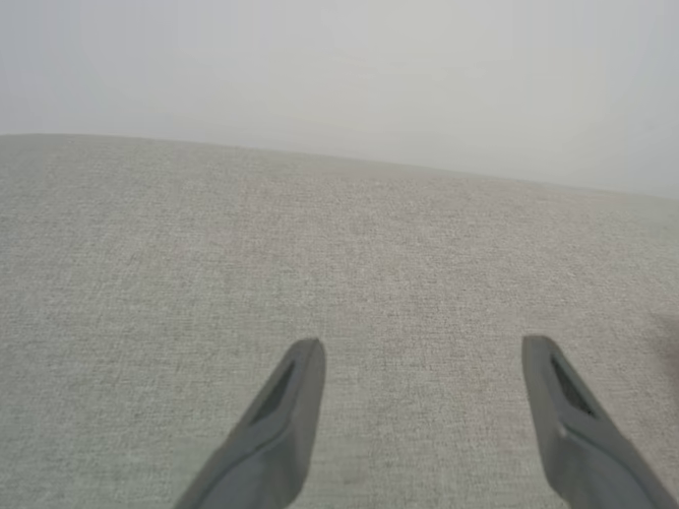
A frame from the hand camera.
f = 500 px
Now find how far pixel (240,481) is from pixel (149,451). (in centimeters) Answer: 14.1
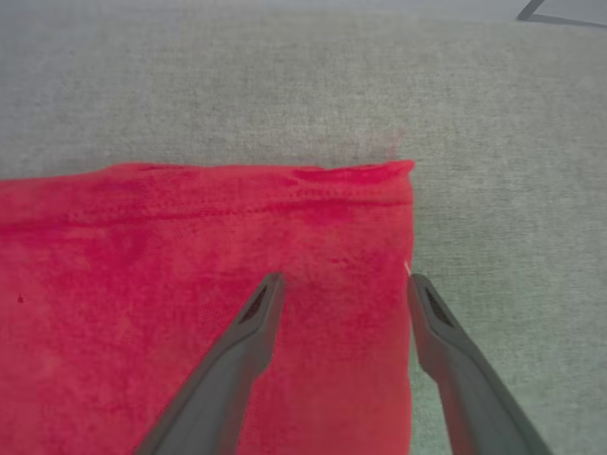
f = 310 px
Now find how far pixel (436,121) is from pixel (514,308). (in centimeters) Answer: 9.9
